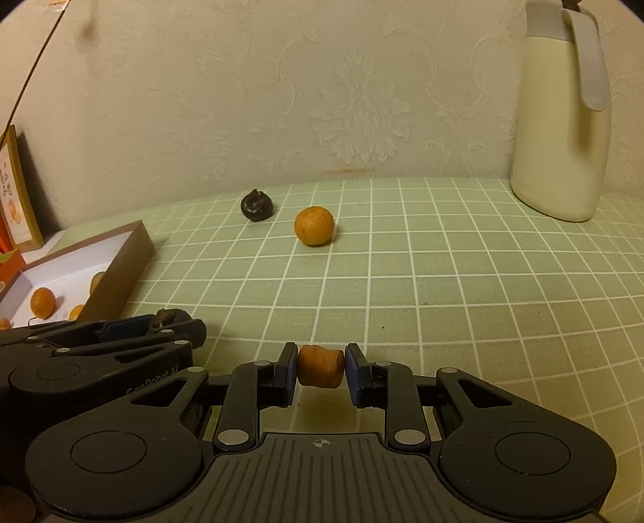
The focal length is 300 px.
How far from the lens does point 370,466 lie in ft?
0.161

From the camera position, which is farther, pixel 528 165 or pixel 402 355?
pixel 528 165

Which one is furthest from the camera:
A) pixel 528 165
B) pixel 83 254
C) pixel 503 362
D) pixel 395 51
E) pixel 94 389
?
pixel 83 254

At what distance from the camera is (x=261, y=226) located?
349 mm

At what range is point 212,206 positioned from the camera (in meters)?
0.416

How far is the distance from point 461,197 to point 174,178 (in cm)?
46.2

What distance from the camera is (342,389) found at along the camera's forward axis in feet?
0.581

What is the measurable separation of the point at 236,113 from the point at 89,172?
1.235 ft

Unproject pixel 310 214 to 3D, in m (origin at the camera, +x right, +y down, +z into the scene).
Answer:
(-0.010, -0.060, 0.281)

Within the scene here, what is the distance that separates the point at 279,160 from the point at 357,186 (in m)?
0.132

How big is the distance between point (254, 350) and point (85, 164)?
0.593 m

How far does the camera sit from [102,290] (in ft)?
0.780

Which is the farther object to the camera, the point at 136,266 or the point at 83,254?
the point at 83,254

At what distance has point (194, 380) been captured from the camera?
0.263 ft

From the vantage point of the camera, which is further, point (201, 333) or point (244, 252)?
point (244, 252)

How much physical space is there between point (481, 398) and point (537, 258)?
0.235 m

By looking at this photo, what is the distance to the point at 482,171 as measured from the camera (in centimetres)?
39.0

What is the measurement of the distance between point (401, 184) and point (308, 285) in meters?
0.218

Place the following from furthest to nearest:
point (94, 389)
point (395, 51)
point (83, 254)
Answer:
point (83, 254), point (395, 51), point (94, 389)

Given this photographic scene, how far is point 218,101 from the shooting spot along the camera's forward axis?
14.89 inches

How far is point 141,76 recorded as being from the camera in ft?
1.134

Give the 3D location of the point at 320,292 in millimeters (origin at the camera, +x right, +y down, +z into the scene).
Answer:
(-1, 12, 248)

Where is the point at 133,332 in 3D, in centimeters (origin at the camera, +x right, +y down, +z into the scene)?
(-12.9, 3.8, 17.4)
